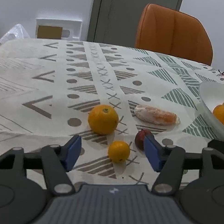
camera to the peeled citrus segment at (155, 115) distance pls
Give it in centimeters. 24.6 centimeters
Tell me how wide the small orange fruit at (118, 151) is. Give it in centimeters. 2.6 centimeters
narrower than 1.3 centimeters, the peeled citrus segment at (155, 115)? No
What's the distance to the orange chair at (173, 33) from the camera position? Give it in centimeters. 78.9 centimeters
